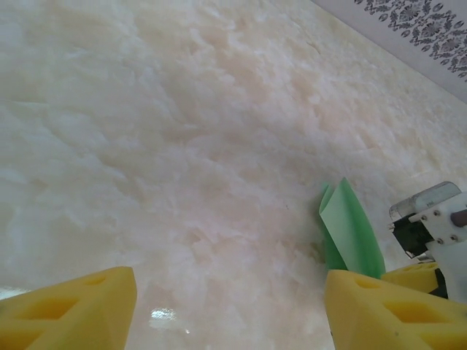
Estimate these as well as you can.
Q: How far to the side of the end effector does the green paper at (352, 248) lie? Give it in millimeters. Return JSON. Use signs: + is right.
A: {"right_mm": 112}
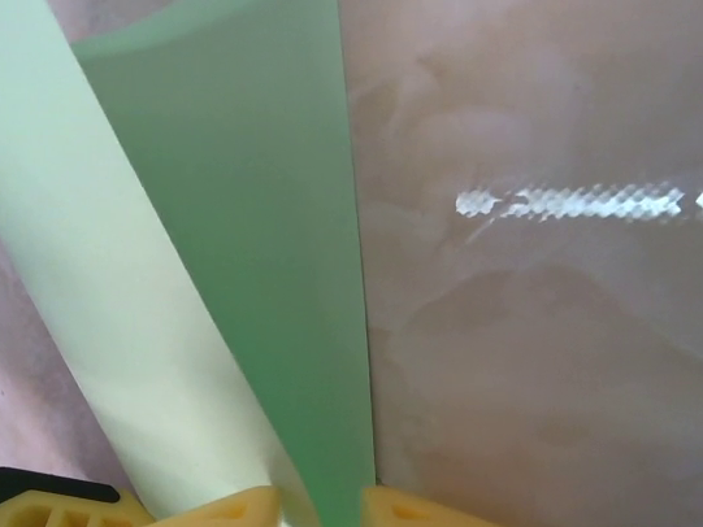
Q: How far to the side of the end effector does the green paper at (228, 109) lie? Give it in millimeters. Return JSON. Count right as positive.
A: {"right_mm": -17}
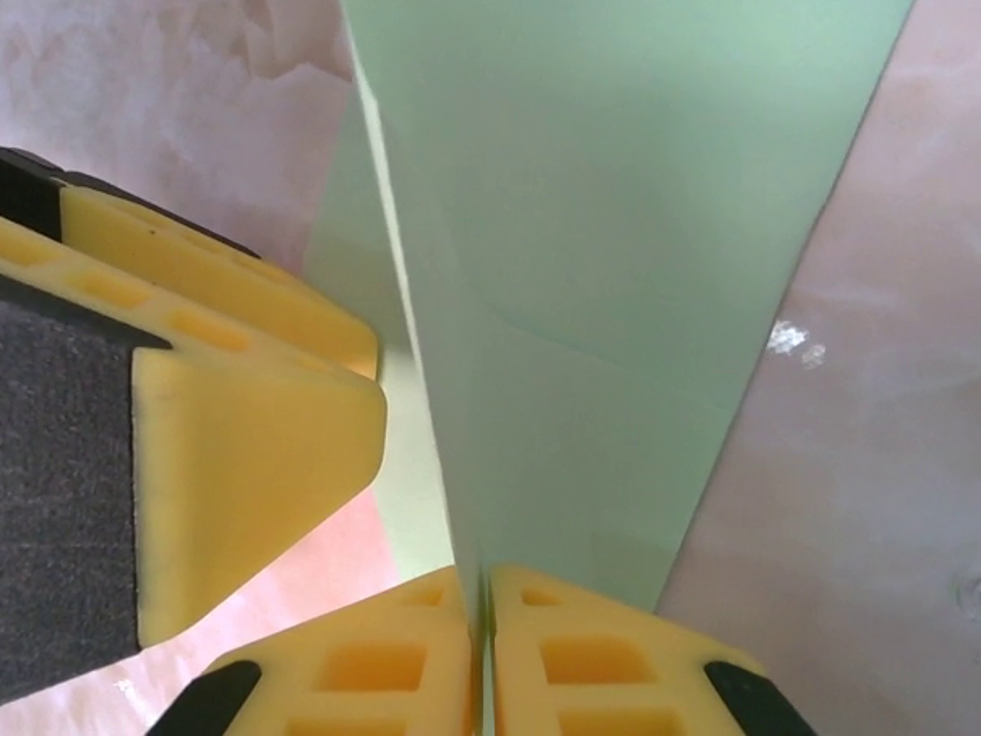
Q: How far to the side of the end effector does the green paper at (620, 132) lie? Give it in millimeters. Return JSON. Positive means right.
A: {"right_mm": 21}
